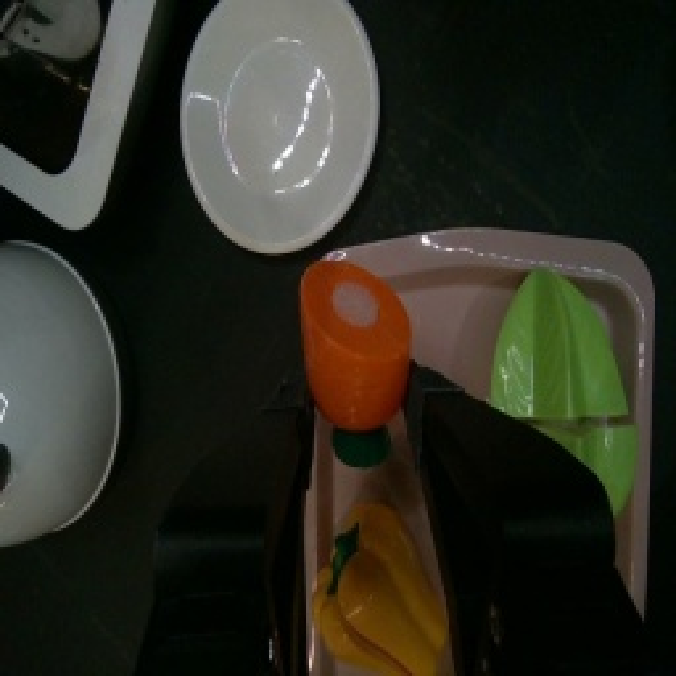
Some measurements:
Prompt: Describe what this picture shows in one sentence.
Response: A black gripper is at an orange toy vegetable piece over a pale pinkish tray with yellow and green toy vegetables, with white dishes nearby on a dark surface.

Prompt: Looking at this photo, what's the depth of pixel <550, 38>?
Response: 18.5 cm.

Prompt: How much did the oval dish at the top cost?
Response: Can't tell from the photo.

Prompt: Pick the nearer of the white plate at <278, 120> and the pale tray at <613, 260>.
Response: The pale tray.

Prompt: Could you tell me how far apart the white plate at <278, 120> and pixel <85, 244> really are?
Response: 12.0 cm.

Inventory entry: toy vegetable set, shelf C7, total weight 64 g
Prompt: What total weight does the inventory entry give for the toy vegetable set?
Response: The entry gives a total weight of 64 g.

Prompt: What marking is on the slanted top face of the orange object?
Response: It has a pale, roundish spot.

